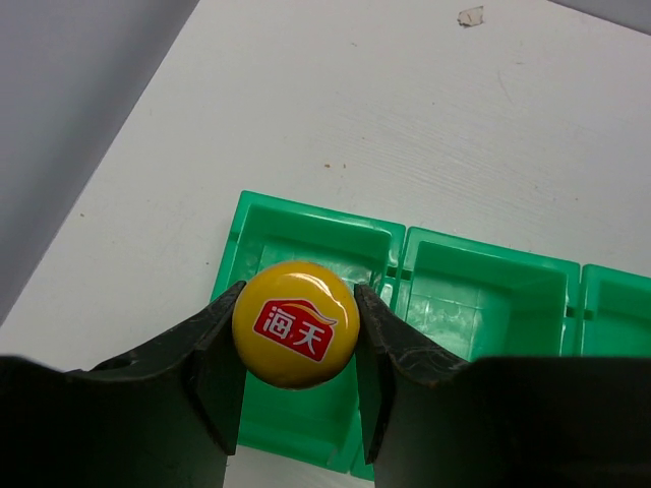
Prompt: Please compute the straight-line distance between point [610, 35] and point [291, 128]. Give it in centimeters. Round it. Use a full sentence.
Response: As the crow flies, point [610, 35] to point [291, 128] is 33 cm.

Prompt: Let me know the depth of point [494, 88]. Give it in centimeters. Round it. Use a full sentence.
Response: Relative to the camera, point [494, 88] sits at a depth of 39 cm.

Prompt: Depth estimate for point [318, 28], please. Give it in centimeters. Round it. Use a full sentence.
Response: From the viewpoint of this photo, point [318, 28] is 41 cm away.

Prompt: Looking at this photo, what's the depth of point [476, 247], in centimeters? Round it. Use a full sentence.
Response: From the viewpoint of this photo, point [476, 247] is 27 cm away.

